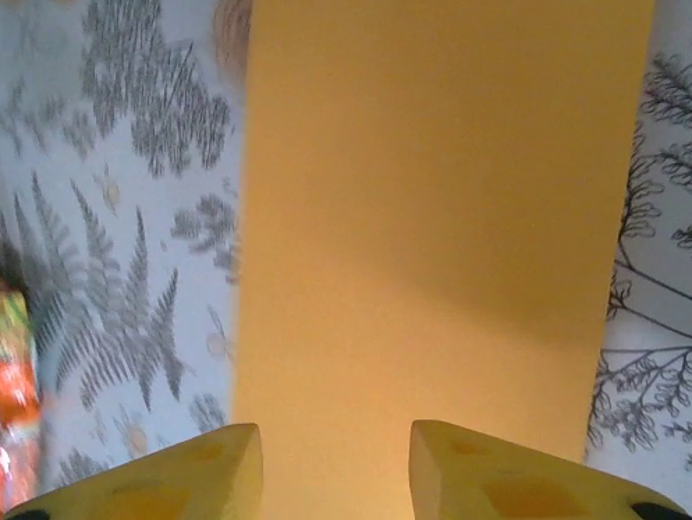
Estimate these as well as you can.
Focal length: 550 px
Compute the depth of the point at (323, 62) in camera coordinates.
14.5 cm.
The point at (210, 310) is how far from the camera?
The camera is 18.6 cm from the point at (210, 310).
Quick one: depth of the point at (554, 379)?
It's 12.5 cm away.
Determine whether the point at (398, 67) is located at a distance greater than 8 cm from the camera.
Yes
